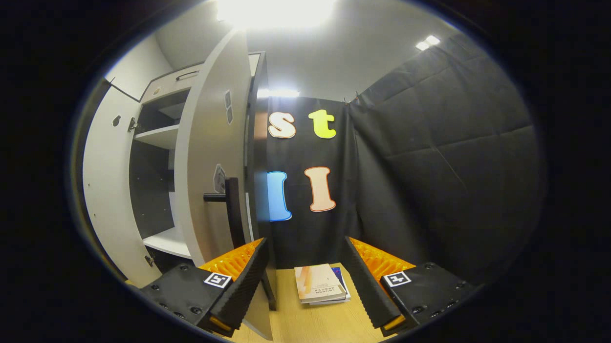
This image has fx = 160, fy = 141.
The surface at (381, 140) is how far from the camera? 832 mm
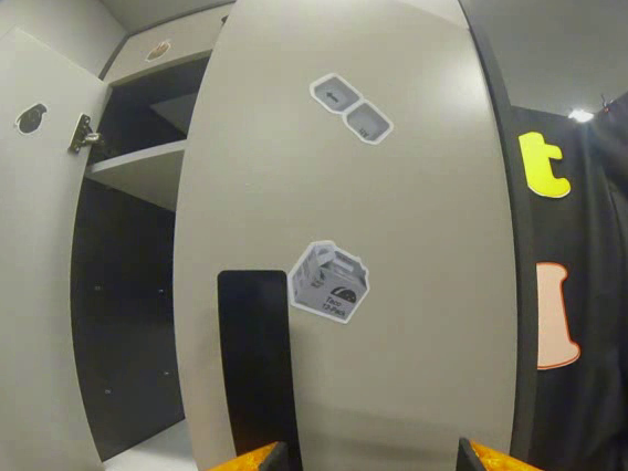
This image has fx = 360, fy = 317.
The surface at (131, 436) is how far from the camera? 417 mm
